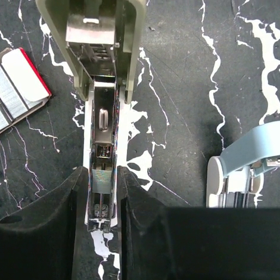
the cream-beige stapler seen at (102, 85) observed depth:
0.130 meters
the light blue stapler seen at (254, 160) L/R:
right
the light blue stapler seen at (254, 160) z distance from camera:
0.121 meters
